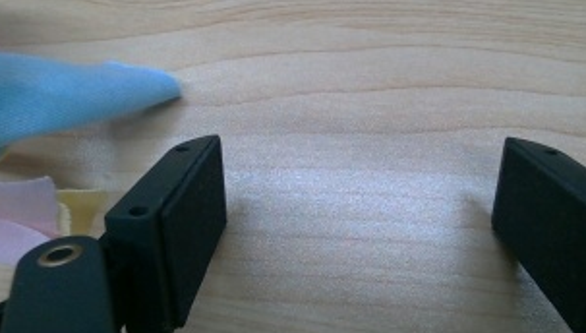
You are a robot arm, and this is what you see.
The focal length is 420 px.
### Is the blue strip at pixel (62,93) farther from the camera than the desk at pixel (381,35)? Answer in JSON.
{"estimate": false}

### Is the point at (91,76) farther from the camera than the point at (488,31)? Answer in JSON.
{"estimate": false}

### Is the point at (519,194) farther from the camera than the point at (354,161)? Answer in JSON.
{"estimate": false}

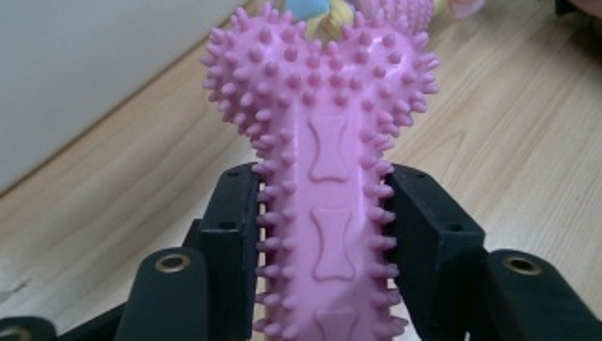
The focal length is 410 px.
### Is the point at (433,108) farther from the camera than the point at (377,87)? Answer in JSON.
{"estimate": true}

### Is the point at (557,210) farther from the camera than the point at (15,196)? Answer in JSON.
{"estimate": true}

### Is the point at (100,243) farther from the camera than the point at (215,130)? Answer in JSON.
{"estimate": false}

